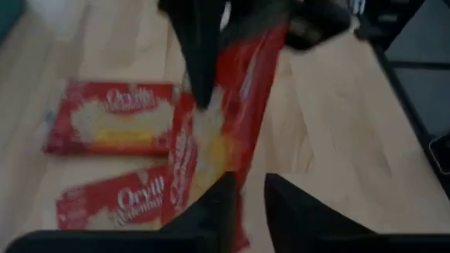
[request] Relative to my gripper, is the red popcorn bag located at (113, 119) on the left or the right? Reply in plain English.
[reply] To center on the red popcorn bag located at (113, 119), the arm must translate left.
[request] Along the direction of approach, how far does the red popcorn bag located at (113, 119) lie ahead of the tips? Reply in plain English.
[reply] The approach depth from the fingertips to the red popcorn bag located at (113, 119) is about 7.0 in.
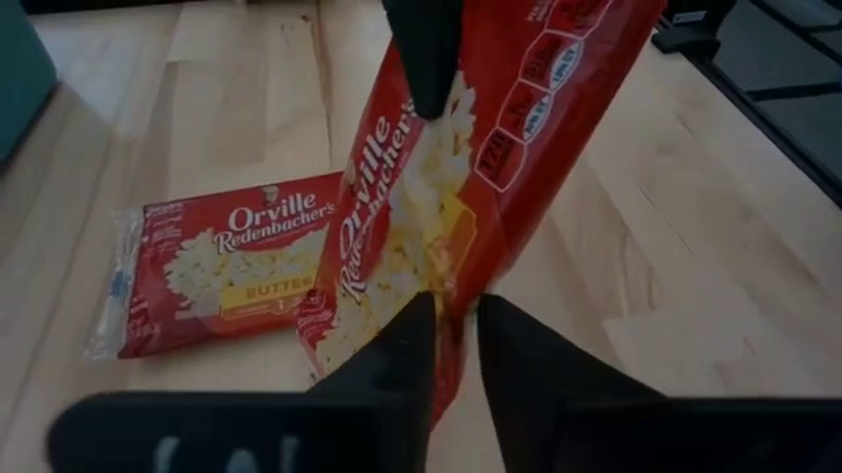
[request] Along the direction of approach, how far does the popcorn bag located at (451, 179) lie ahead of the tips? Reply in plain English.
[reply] The approach depth from the fingertips to the popcorn bag located at (451, 179) is about 0.4 in.
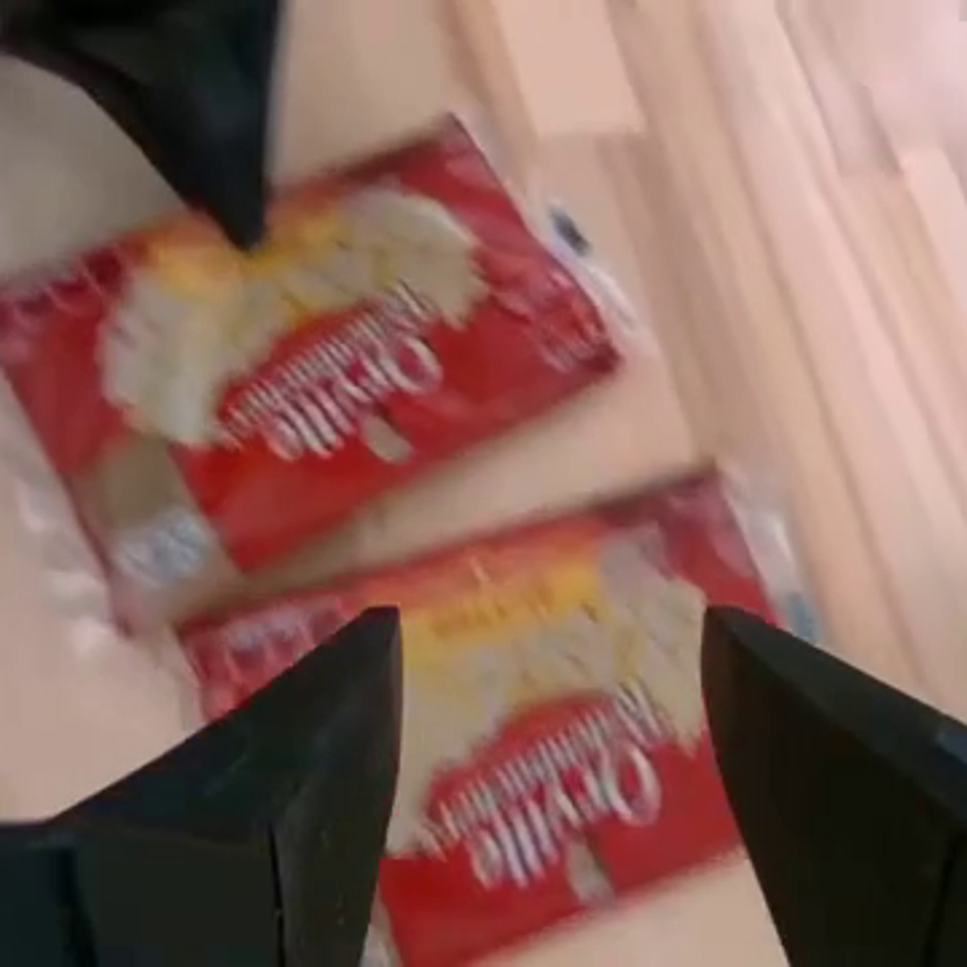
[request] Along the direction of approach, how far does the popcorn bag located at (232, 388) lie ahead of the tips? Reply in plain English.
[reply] The approach depth from the fingertips to the popcorn bag located at (232, 388) is about 5.3 in.
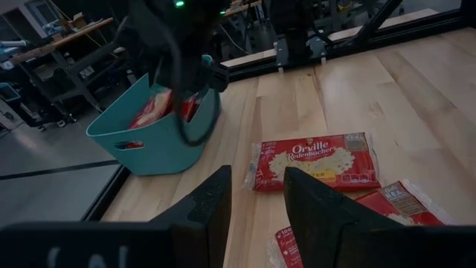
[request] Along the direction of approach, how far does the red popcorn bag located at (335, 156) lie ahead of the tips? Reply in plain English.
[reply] The approach depth from the fingertips to the red popcorn bag located at (335, 156) is about 8.2 in.
